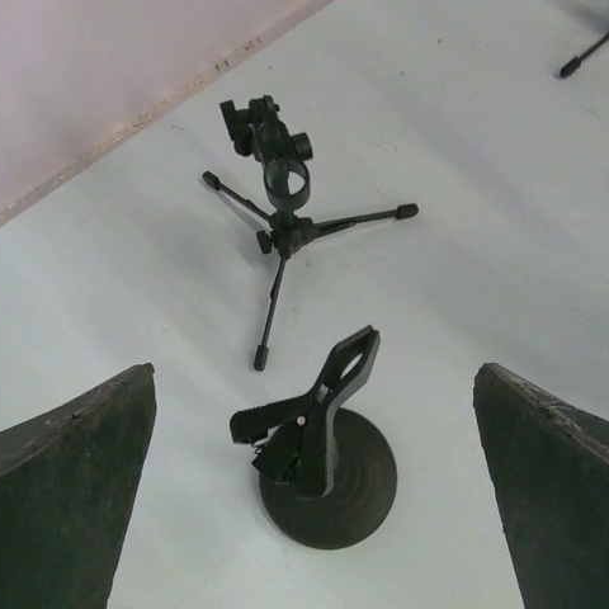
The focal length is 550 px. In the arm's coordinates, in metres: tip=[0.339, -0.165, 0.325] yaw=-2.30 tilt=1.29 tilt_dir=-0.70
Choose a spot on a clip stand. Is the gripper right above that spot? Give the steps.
Clip stand: at (325, 466)
Spot straight below the gripper: (333, 438)
Gap right in the image ≈ -0.003 m
Gap up in the image ≈ -0.011 m
Image right, in the arm's axes = (cos(yaw), sin(yaw)) = (cos(-2.30), sin(-2.30)) = (-0.666, -0.746)
Image up, in the arm's axes = (-sin(yaw), cos(yaw)) = (0.746, -0.666)
Move = gap right × image right + gap up × image up = -0.003 × (-0.666, -0.746) + (-0.011) × (0.746, -0.666) = (-0.006, 0.010) m
Goal = tip + move = (0.339, -0.165) + (-0.006, 0.010) = (0.333, -0.155) m
Distance to move = √((-0.006)² + 0.010²) = 0.012 m
Lined up (within 0.02 m)? 0.012 < 0.02, so yes
